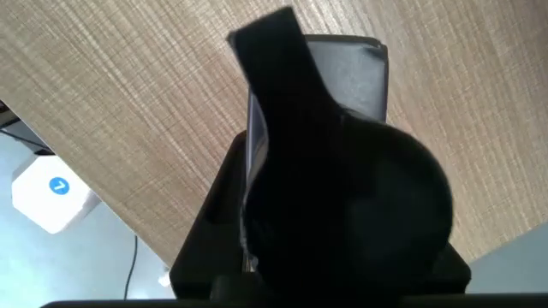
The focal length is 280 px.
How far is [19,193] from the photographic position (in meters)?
0.775

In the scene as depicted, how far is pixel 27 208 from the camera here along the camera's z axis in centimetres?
78.3
